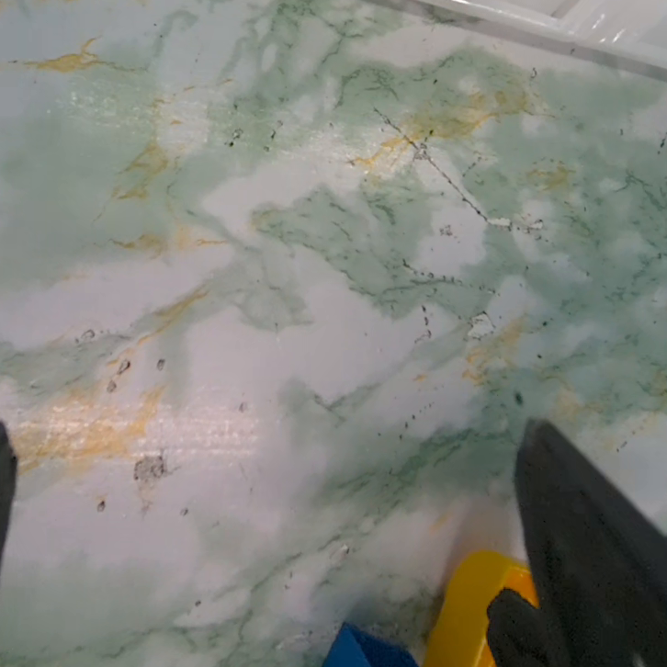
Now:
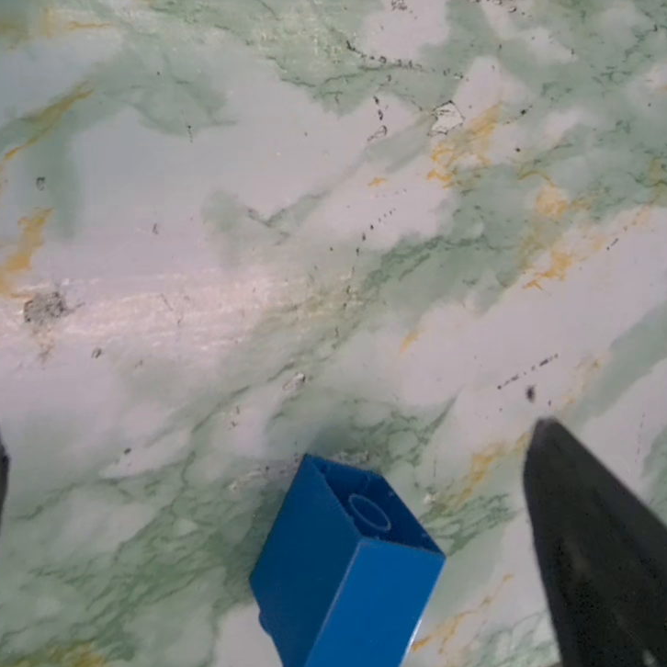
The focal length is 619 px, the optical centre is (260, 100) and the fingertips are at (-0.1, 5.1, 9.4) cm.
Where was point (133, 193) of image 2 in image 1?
[228, 376]
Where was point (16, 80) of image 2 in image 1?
[154, 282]
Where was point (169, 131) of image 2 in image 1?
[261, 327]
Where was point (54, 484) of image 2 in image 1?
[137, 627]
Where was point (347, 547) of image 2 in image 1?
out of view
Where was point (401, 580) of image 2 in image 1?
out of view
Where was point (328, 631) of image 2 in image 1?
out of view
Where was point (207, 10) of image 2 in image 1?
[298, 232]
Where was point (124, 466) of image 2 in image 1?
[194, 617]
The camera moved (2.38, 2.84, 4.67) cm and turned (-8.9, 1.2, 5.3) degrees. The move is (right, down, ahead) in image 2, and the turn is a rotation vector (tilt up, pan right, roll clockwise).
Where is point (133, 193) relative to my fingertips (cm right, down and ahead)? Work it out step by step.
In image 1: (228, 376)
Lens distortion: small
Without the rotation = (228, 376) rotated by (8.9, -1.2, -5.3) degrees = (237, 270)
Parallax in x = 237 - 133 = 104 px
Pixels from centre = 237 - 260 = -23 px
Depth = (focal length * move right - pixels from centre * move ahead) / parallax = (619 * 2.38 - (-23) * 4.67) / 104 = (1473.22 - (-107.41)) / 104 = 1580.63 / 104 = 15.2 cm
Right of the camera ≈ -3.1 cm
Down from the camera ≈ 2.1 cm
Offset = (right, down, depth) - fingertips = (-3.1, 2.1, 15.2) - (-0.1, 5.1, 9.4) = (-3.0, -3.0, 5.8) cm
Is that point where the fingertips would close? no
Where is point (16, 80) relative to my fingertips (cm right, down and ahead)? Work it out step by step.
In image 1: (154, 282)
Lens distortion: small
Without the rotation = (154, 282) rotated by (8.9, -1.2, -5.3) degrees = (157, 191)
Parallax in x = 157 - 16 = 141 px
Pixels from centre = 157 - 260 = -103 px
Depth = (focal length * move right - pixels from centre * move ahead) / parallax = (619 * 2.38 - (-103) * 4.67) / 141 = (1473.22 - (-481.01)) / 141 = 1954.23 / 141 = 13.9 cm
Right of the camera = (x - centre x) * depth / focal length = (16 - 260) * 13.9 / 619 = -5.5 cm
Down from the camera = (y - centre y) * depth / focal length = (80 - 100) * 13.9 / 619 = -0.4 cm
Offset = (right, down, depth) - fingertips = (-5.5, -0.4, 13.9) - (-0.1, 5.1, 9.4) = (-5.4, -5.5, 4.5) cm
Is that point where the fingertips would close? no
